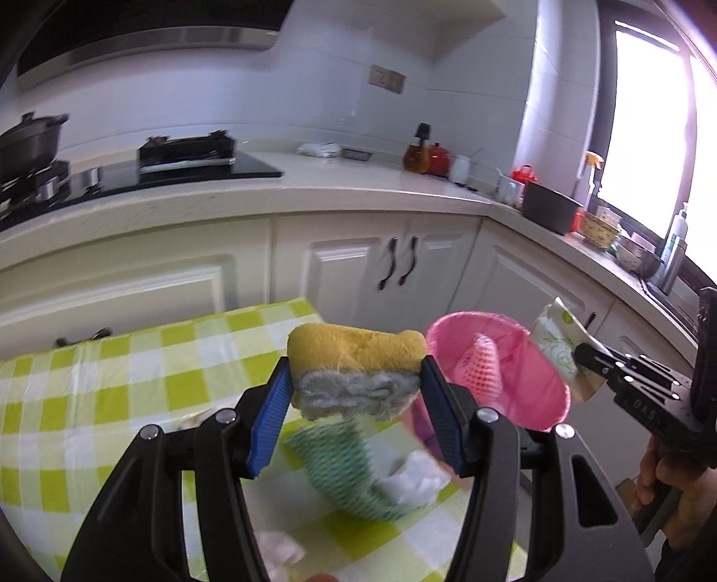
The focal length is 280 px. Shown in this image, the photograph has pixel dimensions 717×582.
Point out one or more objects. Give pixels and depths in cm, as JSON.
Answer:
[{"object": "pink-lined trash bin", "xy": [529, 385], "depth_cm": 38.2}, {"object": "yellow sponge", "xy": [354, 358], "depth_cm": 12.2}, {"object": "cup", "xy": [558, 340], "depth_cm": 20.0}]

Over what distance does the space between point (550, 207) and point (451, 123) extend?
63.0 centimetres

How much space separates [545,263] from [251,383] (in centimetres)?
70.6

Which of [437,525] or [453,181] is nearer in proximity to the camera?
[437,525]

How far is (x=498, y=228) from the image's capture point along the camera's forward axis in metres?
0.69

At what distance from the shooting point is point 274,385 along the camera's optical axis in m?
0.10

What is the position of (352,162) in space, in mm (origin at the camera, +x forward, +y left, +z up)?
(801, 13, 418)

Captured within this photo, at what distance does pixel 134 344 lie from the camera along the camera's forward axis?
12.23 inches

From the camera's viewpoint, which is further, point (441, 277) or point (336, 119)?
point (336, 119)

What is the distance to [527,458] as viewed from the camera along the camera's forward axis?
62 mm

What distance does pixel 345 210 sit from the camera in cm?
47.3

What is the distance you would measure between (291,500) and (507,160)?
108.0cm

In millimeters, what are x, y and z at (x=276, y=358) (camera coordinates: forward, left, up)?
(365, 112, -88)

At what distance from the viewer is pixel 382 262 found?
1.995 feet

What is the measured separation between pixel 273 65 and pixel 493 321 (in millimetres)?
983

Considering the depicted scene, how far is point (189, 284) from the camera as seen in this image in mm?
380

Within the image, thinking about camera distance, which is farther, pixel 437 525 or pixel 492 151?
pixel 492 151

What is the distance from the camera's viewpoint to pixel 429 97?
3.256ft
